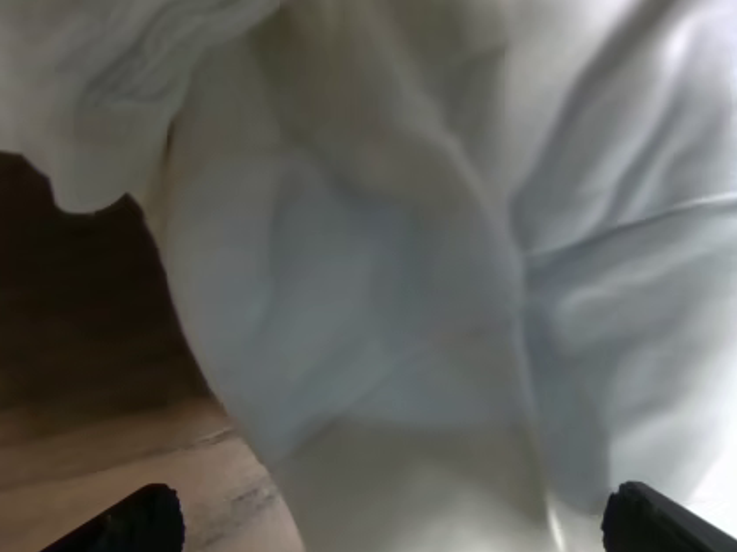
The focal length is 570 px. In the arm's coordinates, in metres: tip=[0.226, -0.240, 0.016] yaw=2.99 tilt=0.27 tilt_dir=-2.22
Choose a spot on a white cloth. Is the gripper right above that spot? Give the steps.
White cloth: at (535, 213)
Going straight down, the gripper lands at: (381, 469)
Error right in the image ≈ 0.029 m
Error up in the image ≈ 0.049 m
Image right, in the arm's axes = (cos(yaw), sin(yaw)) = (cos(2.99), sin(2.99)) = (-0.989, 0.151)
Image up, in the arm's axes = (-sin(yaw), cos(yaw)) = (-0.151, -0.989)
Move = error right × image right + error up × image up = 0.029 × (-0.989, 0.151) + 0.049 × (-0.151, -0.989) = (-0.036, -0.044) m
New position = tip + move = (0.226, -0.240) + (-0.036, -0.044) = (0.190, -0.284) m
Length of the move = √((-0.036)² + (-0.044)²) = 0.057 m
Lined up (within 0.02 m)? 0.057 ≥ 0.02, so no
